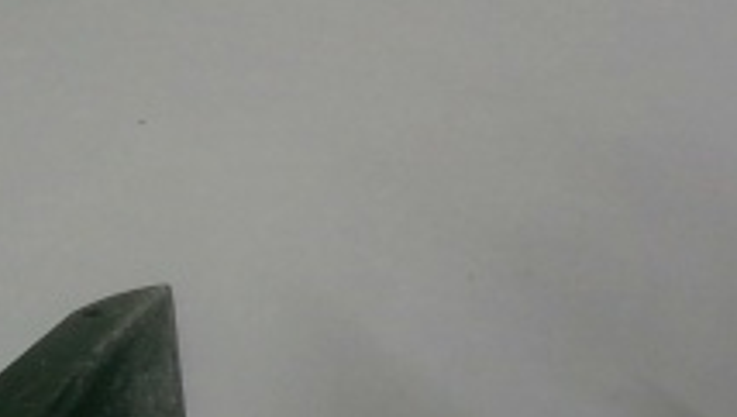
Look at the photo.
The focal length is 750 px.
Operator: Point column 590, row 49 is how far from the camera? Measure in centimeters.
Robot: 16.3cm
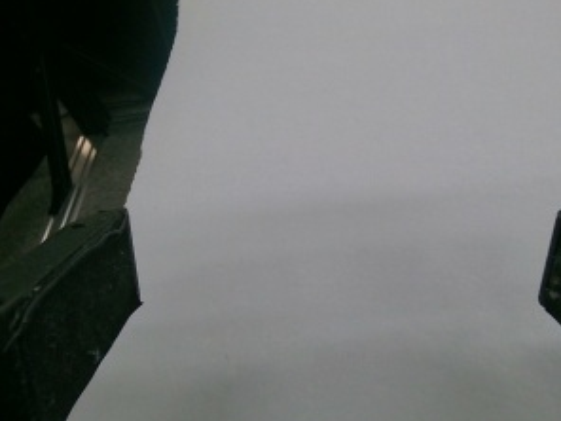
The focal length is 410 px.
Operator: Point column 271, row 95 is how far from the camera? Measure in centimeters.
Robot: 22.1cm
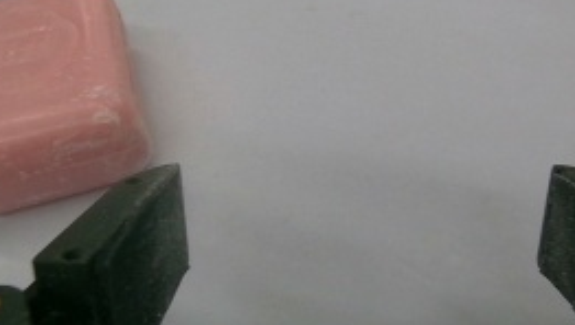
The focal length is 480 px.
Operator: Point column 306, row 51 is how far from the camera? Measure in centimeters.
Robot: 18.2cm
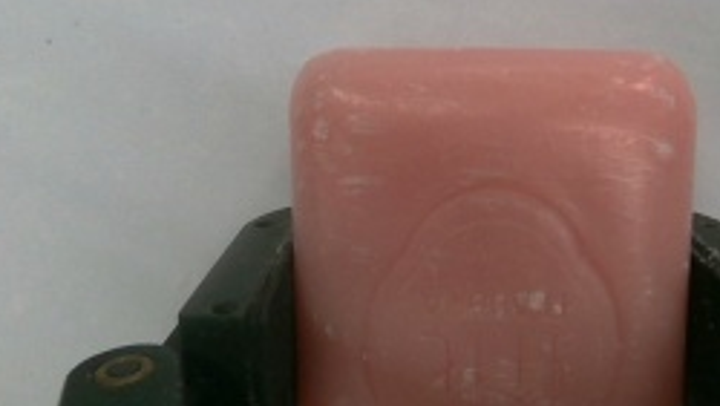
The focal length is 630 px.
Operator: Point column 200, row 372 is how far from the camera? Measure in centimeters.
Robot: 6.7cm
